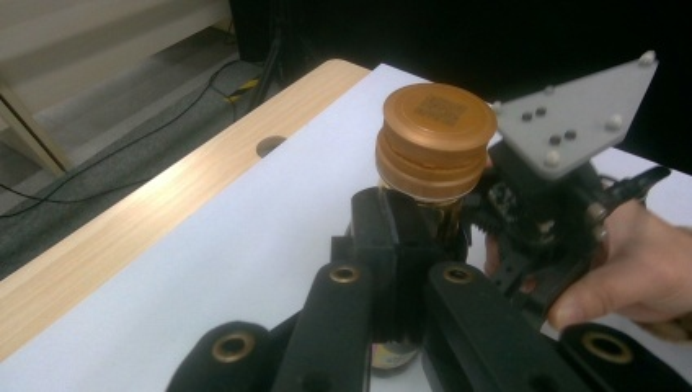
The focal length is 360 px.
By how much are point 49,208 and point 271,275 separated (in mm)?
1321

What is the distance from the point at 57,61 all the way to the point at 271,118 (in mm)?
1106

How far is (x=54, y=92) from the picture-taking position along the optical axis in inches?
47.09

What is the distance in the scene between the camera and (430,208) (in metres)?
0.12

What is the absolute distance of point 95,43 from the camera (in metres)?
1.24

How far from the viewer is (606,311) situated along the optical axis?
6.73 inches

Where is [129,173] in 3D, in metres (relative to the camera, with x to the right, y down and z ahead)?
(-0.830, -0.086, 1.349)

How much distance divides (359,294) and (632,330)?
375 mm

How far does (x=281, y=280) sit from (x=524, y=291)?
22.8cm

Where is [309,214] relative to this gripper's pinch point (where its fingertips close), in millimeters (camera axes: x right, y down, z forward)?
(-51, 13, 282)

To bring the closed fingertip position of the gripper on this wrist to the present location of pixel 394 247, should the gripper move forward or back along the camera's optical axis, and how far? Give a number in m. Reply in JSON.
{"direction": "back", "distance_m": 0.034}

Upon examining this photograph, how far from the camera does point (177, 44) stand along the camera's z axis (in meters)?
1.95

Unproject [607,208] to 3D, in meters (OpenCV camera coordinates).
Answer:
(0.107, 0.005, 0.143)

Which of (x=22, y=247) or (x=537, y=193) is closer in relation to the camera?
(x=537, y=193)

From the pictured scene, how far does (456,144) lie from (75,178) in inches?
63.24

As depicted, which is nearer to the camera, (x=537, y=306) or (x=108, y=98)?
(x=537, y=306)

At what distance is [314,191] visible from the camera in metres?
0.42

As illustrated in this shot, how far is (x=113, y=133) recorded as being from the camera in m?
1.49

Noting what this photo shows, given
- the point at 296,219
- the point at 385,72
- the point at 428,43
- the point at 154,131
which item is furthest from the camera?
the point at 154,131

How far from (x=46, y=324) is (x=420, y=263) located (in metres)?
0.40

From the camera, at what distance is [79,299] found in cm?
34.2

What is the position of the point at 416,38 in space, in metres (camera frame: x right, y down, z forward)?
(0.201, -0.448, 1.003)

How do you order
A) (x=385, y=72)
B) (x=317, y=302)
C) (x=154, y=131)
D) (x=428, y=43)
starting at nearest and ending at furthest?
(x=317, y=302), (x=385, y=72), (x=428, y=43), (x=154, y=131)

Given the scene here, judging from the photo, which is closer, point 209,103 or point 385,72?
point 385,72

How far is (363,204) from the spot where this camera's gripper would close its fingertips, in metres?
0.01

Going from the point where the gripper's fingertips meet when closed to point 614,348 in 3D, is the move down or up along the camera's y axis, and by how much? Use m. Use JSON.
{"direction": "down", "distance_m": 0.017}

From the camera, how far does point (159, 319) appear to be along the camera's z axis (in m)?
0.32
